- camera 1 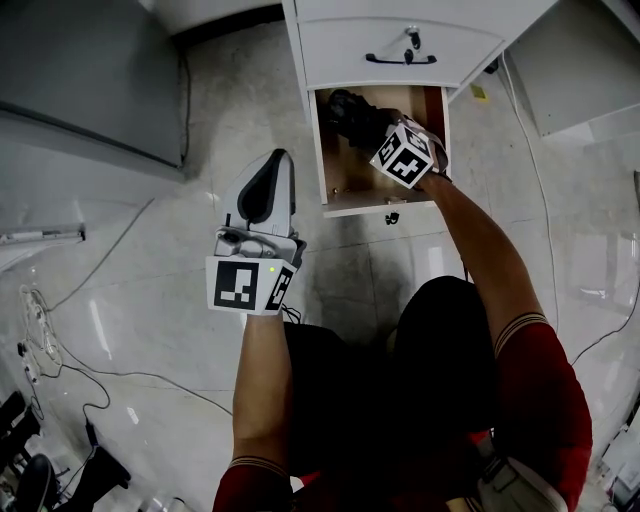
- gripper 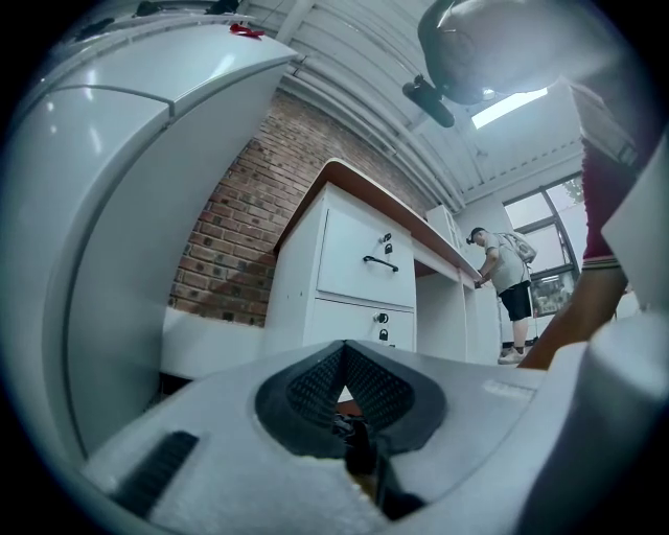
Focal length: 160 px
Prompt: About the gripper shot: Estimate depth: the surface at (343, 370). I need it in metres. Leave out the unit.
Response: 0.097

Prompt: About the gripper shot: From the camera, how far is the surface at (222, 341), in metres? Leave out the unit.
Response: 0.529

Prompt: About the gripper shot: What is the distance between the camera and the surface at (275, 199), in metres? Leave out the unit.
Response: 0.838

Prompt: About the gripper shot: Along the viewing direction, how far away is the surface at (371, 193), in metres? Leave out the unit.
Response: 0.374

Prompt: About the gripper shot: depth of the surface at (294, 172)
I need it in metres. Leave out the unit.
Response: 0.952

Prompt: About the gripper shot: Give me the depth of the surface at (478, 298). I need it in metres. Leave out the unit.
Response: 1.683

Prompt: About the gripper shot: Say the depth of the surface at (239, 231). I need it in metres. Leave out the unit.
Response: 0.694

